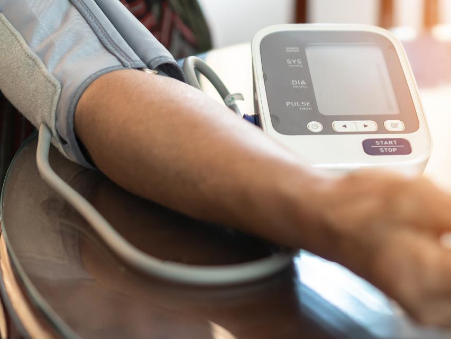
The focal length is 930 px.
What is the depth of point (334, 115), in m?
0.668
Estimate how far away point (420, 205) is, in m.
0.441
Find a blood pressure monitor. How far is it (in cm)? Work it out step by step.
Pixel: (339, 97)
Endpoints: (251, 46), (431, 149)
Apparent span = √((431 − 251)² + (149 − 46)²) = 207 px
Physical span ≈ 15.0 cm
Distance = focal length × physical span ÷ apparent span = 930 × 15.0 ÷ 207 = 67.4 cm
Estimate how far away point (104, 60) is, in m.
0.608
